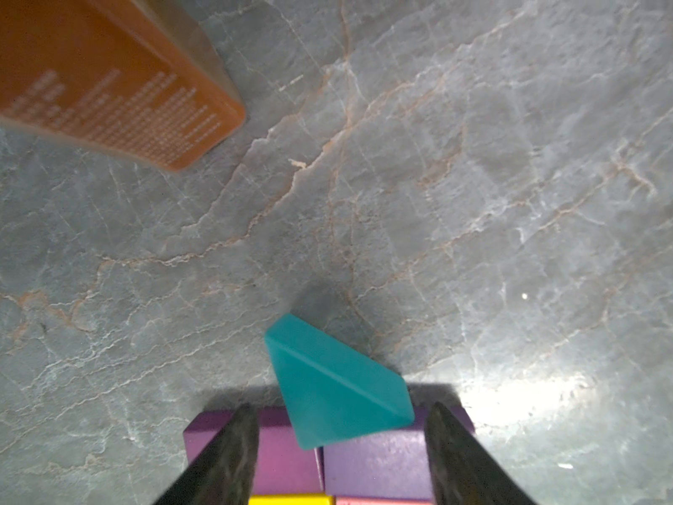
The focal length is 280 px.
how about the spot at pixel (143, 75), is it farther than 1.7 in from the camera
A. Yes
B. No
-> A.
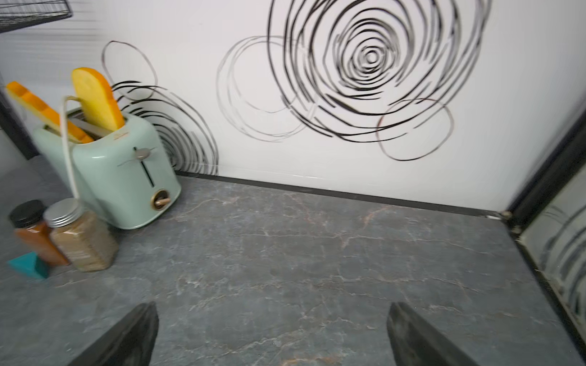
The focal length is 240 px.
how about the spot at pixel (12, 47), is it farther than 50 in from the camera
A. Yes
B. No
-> B.
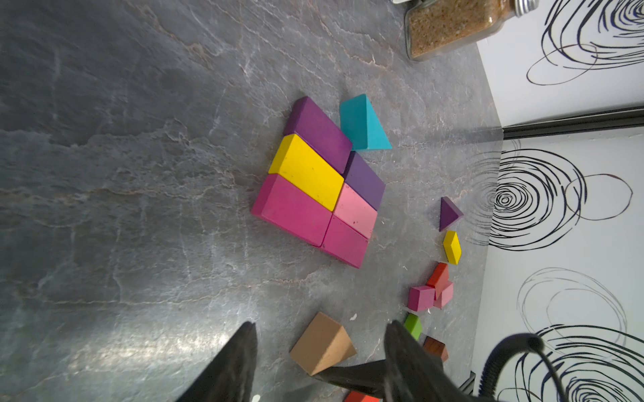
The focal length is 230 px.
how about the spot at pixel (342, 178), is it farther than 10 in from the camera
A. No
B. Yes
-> A.
